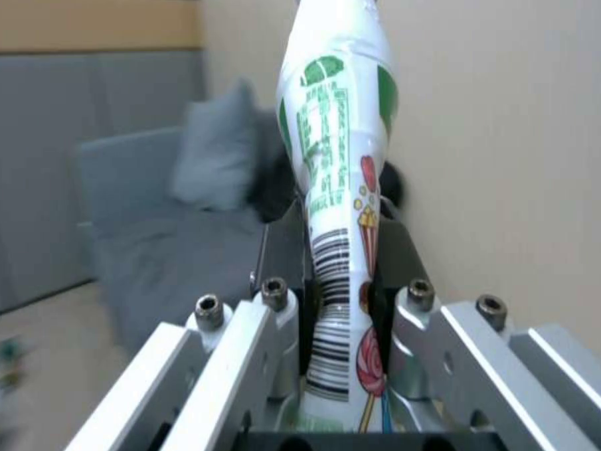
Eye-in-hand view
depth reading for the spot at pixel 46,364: 3.8 ft
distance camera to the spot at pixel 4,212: 4.7 ft
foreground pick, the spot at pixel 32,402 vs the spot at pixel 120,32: The spot at pixel 32,402
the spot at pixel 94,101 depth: 5.2 ft
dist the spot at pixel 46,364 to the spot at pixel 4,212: 2.1 ft
